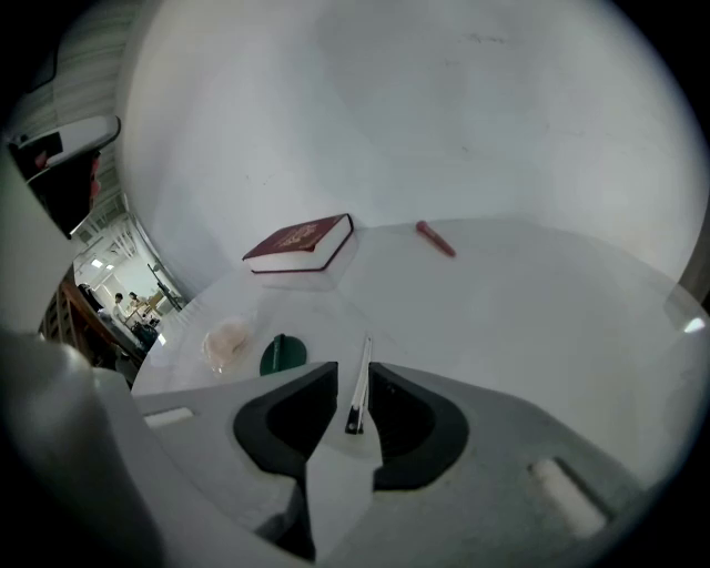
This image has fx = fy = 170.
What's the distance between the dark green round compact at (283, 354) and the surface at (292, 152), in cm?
~37.8 cm.
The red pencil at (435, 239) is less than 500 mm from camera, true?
Yes.
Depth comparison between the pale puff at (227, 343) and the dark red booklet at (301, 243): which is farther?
The dark red booklet.
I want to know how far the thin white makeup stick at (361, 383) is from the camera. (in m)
~0.122 m.
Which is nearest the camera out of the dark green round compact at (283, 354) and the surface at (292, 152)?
The dark green round compact at (283, 354).
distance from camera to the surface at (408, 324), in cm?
~15.4 cm.
